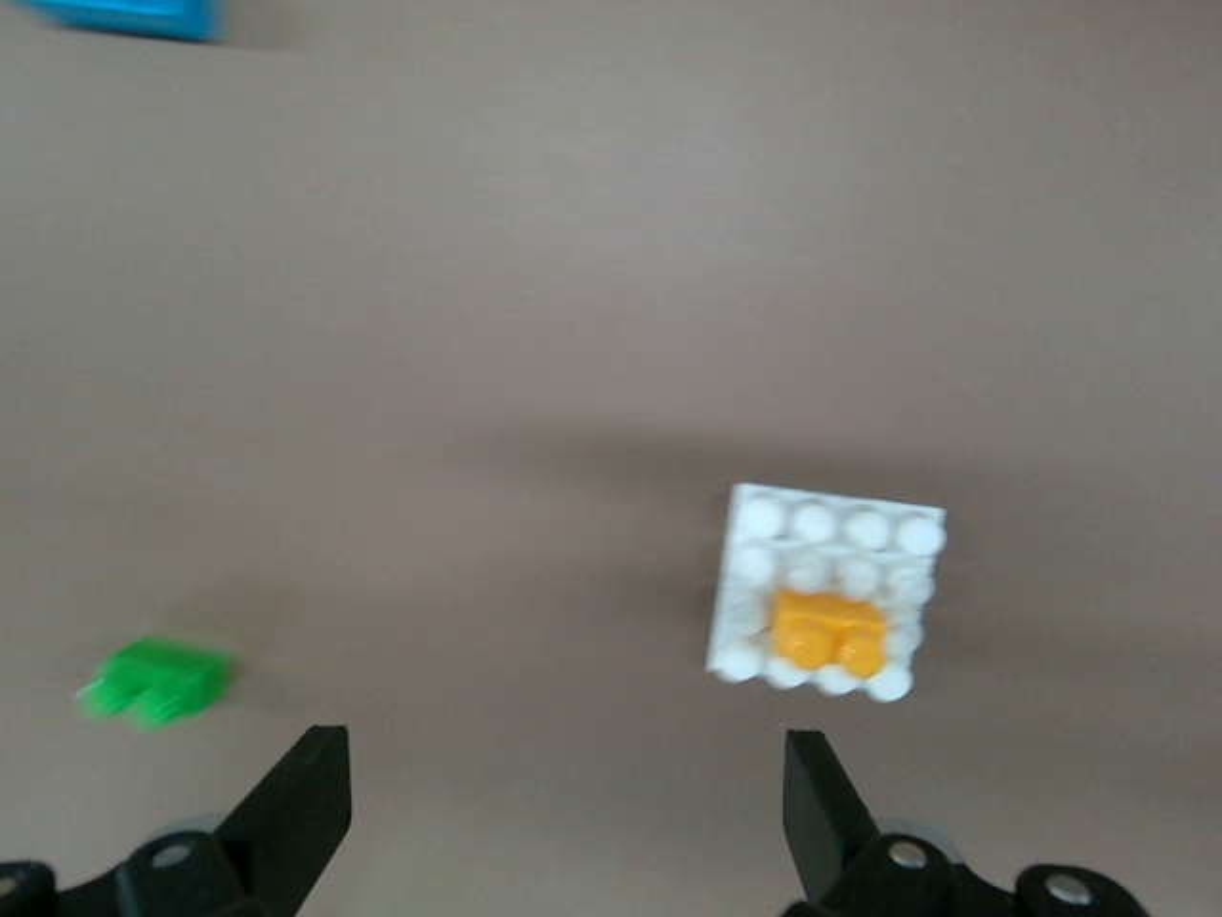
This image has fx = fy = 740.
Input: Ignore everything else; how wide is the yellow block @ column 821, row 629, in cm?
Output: 6.4
